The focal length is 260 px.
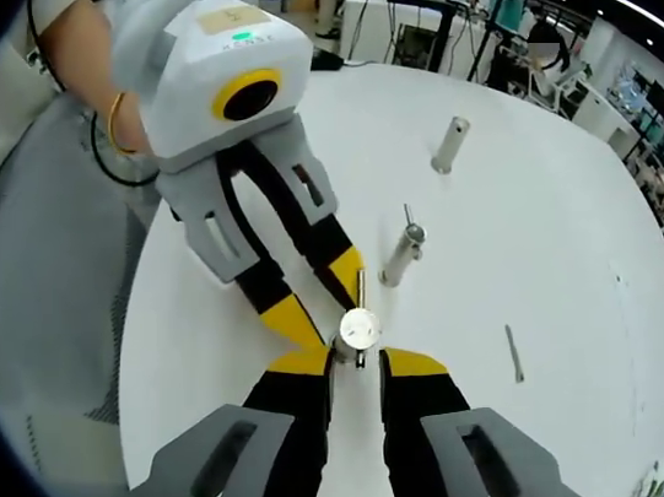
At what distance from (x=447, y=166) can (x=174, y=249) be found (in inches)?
11.06

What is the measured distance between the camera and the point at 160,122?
6.7 centimetres

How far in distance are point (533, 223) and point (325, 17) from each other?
3710mm

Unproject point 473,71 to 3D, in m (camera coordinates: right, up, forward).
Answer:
(0.983, 1.250, 1.330)

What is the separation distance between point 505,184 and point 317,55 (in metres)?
0.38

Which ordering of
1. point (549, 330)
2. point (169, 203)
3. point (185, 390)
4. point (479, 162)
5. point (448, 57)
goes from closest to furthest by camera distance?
point (169, 203) < point (185, 390) < point (549, 330) < point (479, 162) < point (448, 57)

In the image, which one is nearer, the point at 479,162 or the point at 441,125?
the point at 479,162

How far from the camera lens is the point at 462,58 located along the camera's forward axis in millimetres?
1346

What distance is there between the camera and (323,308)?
7.13 inches

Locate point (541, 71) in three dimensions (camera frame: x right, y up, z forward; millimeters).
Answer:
(1525, 1292, 1095)

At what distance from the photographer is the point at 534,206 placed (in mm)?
247

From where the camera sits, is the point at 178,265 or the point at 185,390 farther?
the point at 178,265

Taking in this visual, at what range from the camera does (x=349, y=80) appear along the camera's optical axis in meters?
0.36

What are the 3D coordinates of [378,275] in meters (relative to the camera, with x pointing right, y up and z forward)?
(0.035, -0.021, 0.196)

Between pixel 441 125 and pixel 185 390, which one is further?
pixel 441 125

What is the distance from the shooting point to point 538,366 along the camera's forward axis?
155mm

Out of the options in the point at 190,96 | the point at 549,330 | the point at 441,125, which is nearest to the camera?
the point at 190,96

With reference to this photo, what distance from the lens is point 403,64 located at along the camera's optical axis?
5.707 ft

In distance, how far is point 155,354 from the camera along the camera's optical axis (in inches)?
5.99

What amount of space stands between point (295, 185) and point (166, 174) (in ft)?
0.22

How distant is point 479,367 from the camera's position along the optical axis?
0.16 metres

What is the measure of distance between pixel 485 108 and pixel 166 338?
0.56 metres

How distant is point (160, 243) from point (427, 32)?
2.17 meters
